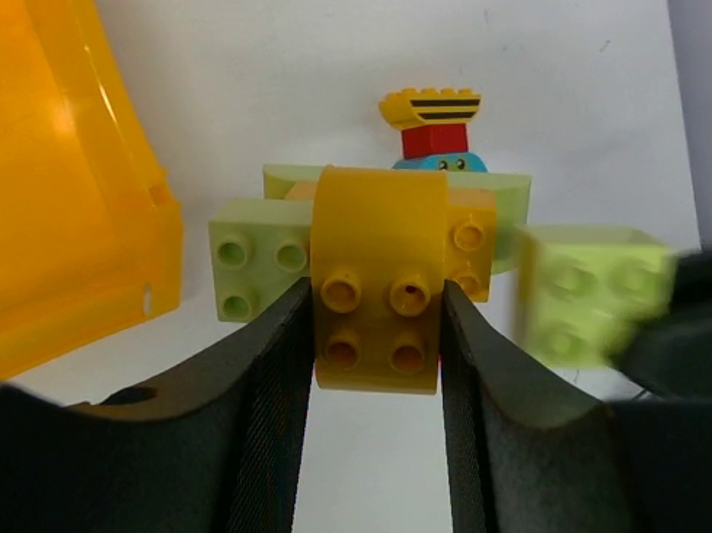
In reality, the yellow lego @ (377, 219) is 0.031 m wide.
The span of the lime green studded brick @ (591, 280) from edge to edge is 0.035 m.
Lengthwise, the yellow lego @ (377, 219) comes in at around 0.055 m.
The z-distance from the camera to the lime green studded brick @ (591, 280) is 0.130 m.
